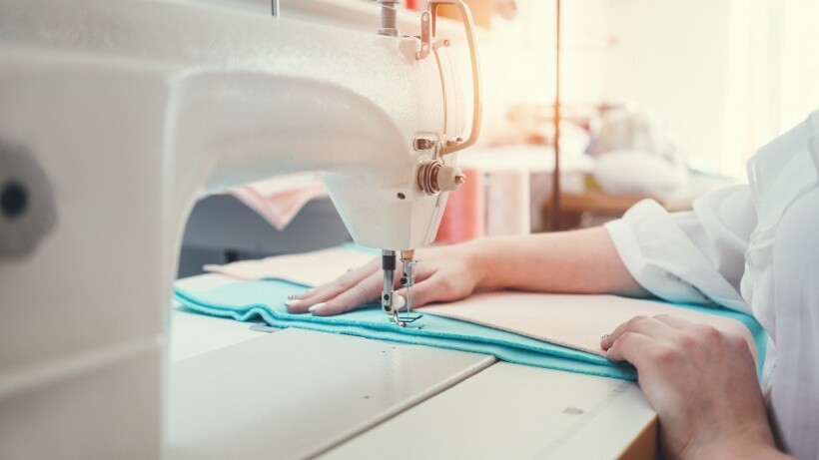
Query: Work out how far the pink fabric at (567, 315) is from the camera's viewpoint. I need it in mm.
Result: It's about 1085 mm away.
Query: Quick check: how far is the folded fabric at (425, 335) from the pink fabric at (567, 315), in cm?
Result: Approximately 14.7 cm.
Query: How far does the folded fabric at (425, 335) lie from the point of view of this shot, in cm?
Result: It's 101.6 cm away.
